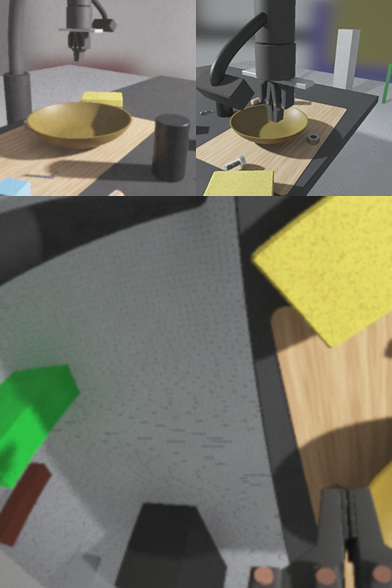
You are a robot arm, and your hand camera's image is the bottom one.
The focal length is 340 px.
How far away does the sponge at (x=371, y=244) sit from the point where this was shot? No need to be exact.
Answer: About 12 cm.
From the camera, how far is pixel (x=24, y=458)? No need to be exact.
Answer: About 126 cm.
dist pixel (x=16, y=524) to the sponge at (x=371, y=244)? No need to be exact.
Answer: About 225 cm.
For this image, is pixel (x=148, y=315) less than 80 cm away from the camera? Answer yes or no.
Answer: No.
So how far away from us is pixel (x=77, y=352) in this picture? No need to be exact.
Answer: About 149 cm.
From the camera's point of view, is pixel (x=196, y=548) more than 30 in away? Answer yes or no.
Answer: Yes.
